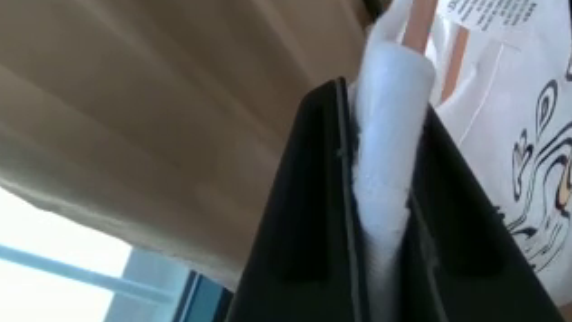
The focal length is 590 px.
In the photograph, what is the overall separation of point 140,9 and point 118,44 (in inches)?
4.40

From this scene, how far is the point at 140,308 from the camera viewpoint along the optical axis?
1.399 m

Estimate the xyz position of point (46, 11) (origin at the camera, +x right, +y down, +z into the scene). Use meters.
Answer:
(-0.243, -0.153, 0.610)

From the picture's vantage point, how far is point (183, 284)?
57.78 inches

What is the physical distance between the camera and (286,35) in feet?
3.622

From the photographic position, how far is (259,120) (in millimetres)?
1139

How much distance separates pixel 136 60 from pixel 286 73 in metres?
0.427

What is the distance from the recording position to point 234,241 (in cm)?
102.5

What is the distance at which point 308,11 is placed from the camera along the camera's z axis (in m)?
1.197

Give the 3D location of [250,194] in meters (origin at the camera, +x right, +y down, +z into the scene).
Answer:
(-0.061, 0.057, 1.057)

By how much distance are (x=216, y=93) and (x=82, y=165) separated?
0.305 metres

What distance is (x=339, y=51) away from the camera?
1.342 m

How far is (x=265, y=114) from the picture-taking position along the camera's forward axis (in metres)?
1.154

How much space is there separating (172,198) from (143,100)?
16.7cm

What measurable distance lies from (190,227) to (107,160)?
0.197 metres

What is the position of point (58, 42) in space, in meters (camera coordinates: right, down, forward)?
(-0.241, -0.127, 0.640)

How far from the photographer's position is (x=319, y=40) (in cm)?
127.6
